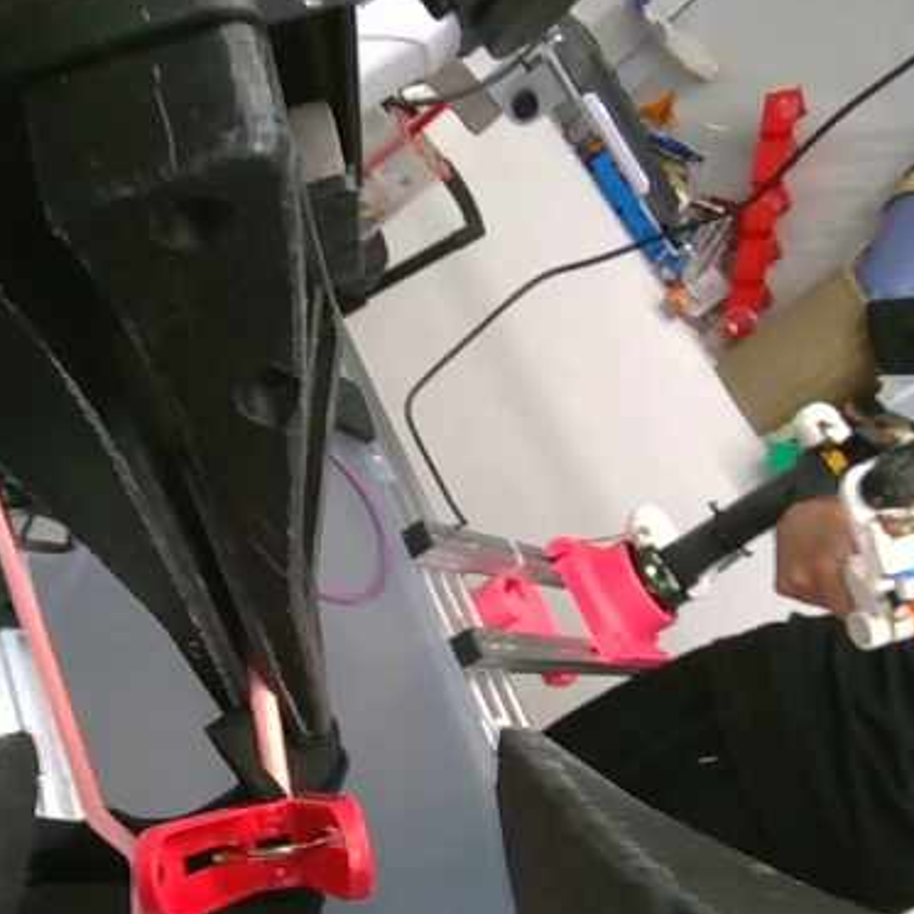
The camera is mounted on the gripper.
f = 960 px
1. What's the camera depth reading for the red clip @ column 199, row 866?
5.2 inches
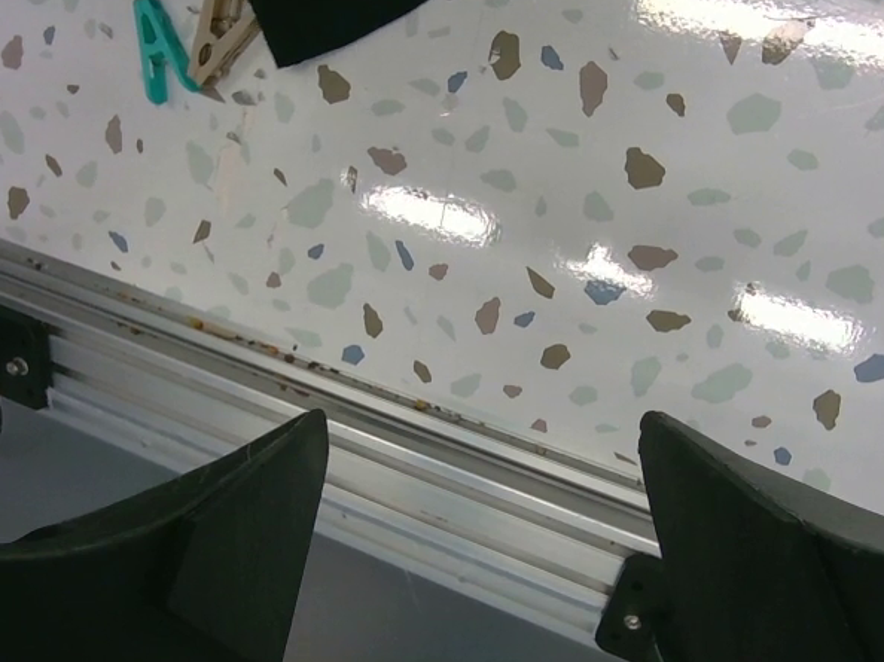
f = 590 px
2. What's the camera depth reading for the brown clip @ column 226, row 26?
11.1 inches
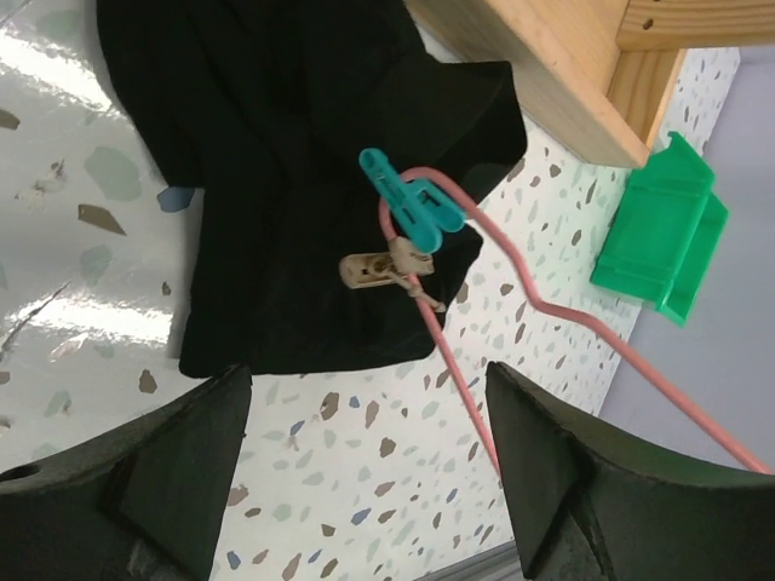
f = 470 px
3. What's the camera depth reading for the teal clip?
7.1 inches
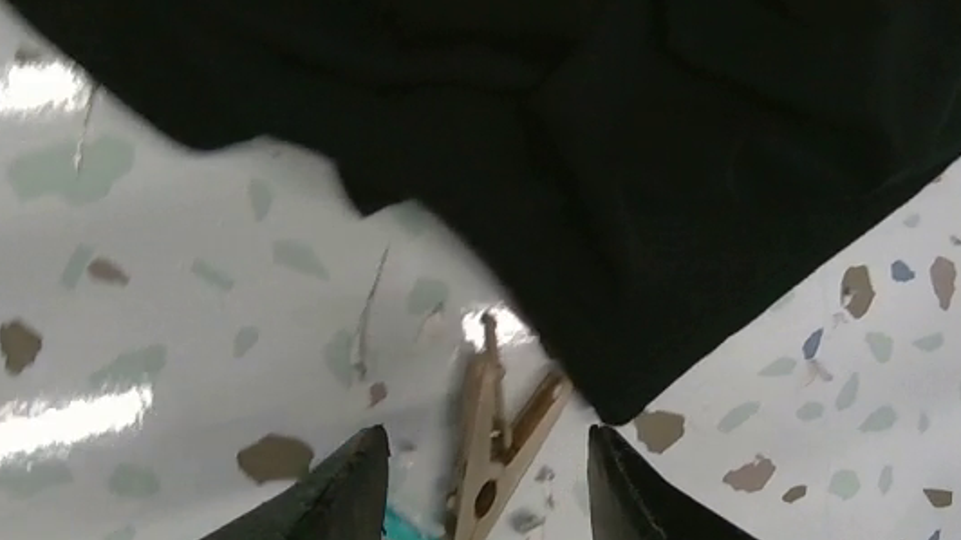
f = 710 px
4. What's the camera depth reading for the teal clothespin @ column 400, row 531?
7.7 inches
